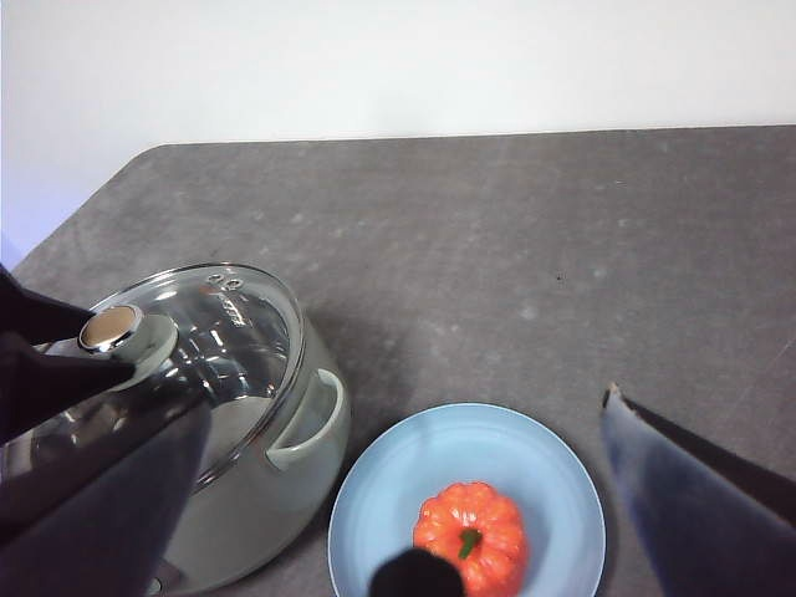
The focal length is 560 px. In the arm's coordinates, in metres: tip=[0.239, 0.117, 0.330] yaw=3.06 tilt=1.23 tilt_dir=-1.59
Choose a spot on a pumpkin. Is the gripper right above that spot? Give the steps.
Pumpkin: at (470, 536)
Going straight down, the gripper lands: below the picture
Gap right in the picture ≈ -0.002 m
Gap up in the picture ≈ 0.089 m
Picture right, in the arm's axes = (cos(yaw), sin(yaw)) = (cos(3.06), sin(3.06)) = (-0.997, 0.082)
Picture up, in the arm's axes = (-sin(yaw), cos(yaw)) = (-0.082, -0.997)
Move = gap right × picture right + gap up × picture up = -0.002 × (-0.997, 0.082) + 0.089 × (-0.082, -0.997) = (-0.005, -0.089) m
New position = tip + move = (0.239, 0.117) + (-0.005, -0.089) = (0.234, 0.028) m
Distance to move = √((-0.005)² + (-0.089)²) = 0.089 m
Lined up (within 0.02 m)? 0.089 ≥ 0.02, so no
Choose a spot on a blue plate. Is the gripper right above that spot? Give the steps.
Blue plate: at (546, 467)
Going straight down, the gripper lands: below the picture
Gap right in the picture ≈ 0.058 m
Gap up in the picture ≈ 0.159 m
Picture right, in the arm's axes = (cos(yaw), sin(yaw)) = (cos(3.06), sin(3.06)) = (-0.997, 0.082)
Picture up, in the arm's axes = (-sin(yaw), cos(yaw)) = (-0.082, -0.997)
Move = gap right × picture right + gap up × picture up = 0.058 × (-0.997, 0.082) + 0.159 × (-0.082, -0.997) = (-0.071, -0.154) m
New position = tip + move = (0.239, 0.117) + (-0.071, -0.154) = (0.168, -0.037) m
Distance to move = √((-0.071)² + (-0.154)²) = 0.170 m
Lined up (within 0.02 m)? 0.170 ≥ 0.02, so no
